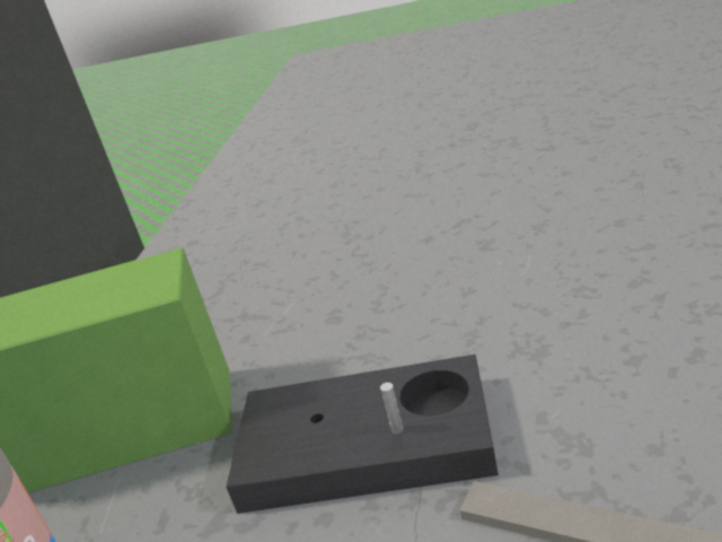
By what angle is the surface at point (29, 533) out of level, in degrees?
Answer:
90
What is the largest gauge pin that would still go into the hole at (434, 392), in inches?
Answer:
1
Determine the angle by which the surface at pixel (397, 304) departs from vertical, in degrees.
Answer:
90
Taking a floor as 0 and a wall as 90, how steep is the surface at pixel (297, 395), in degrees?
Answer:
0
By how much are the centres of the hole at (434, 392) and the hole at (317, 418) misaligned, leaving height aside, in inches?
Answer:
2
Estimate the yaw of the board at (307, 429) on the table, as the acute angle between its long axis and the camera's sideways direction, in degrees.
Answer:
1
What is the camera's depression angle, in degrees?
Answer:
29
